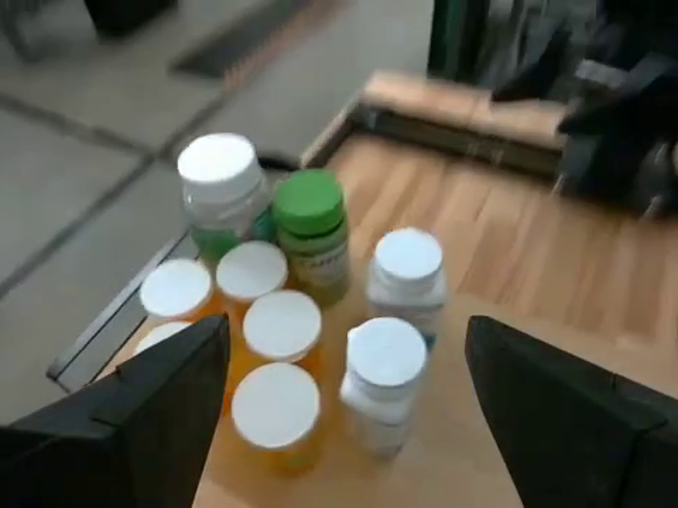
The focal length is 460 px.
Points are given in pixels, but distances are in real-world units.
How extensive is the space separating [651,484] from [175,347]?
0.074 m

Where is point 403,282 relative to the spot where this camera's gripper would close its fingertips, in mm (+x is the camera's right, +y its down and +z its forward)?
(31, -3, 152)

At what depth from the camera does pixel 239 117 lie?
2.071 meters

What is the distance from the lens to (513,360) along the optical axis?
88 mm

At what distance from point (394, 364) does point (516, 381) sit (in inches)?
5.76

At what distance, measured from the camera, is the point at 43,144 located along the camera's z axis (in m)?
2.040

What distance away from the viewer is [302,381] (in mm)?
238

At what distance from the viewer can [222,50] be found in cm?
247.8

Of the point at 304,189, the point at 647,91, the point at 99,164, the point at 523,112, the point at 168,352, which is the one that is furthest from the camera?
the point at 99,164

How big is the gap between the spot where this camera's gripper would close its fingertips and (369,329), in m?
0.133

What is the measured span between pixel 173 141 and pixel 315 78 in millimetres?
758

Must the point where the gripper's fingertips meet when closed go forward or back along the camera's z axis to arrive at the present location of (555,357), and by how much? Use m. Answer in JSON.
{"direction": "back", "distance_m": 0.027}

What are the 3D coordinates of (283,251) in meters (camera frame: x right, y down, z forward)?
(-0.038, -0.001, 0.311)

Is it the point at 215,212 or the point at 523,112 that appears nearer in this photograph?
the point at 215,212

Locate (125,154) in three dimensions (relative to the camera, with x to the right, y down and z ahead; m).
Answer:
(-0.937, -0.436, 1.950)

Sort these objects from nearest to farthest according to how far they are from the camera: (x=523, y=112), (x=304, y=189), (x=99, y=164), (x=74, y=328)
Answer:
(x=304, y=189)
(x=523, y=112)
(x=74, y=328)
(x=99, y=164)

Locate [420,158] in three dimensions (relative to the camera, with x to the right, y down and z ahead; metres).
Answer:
(0.112, -0.132, 0.643)

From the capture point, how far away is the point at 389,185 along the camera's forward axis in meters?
0.613

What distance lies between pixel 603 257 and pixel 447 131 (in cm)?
26.6

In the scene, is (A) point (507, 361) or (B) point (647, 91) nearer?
(A) point (507, 361)

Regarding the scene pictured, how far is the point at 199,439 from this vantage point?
83 millimetres

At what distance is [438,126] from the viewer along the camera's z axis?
0.665 m

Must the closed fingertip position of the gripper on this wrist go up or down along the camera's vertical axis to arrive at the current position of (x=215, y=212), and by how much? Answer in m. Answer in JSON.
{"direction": "up", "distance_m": 0.046}

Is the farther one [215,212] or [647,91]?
[647,91]

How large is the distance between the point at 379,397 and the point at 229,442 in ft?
0.380

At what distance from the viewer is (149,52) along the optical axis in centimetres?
250.4

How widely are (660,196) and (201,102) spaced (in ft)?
6.671
